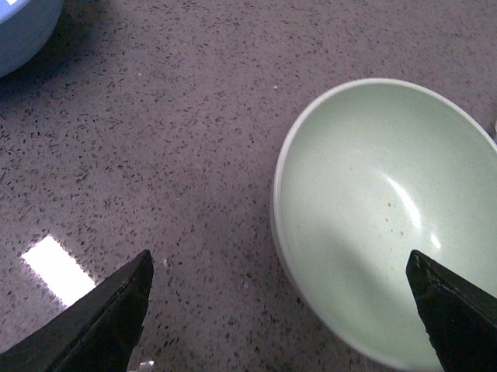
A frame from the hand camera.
How big is the sideways gap from the hand to the green bowl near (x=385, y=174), and which way? I need it in millimetres. Number only. Use signs: + is right.

+79

I'd like the distance from the camera to the green bowl. I need it in millimetres. Number only.

196

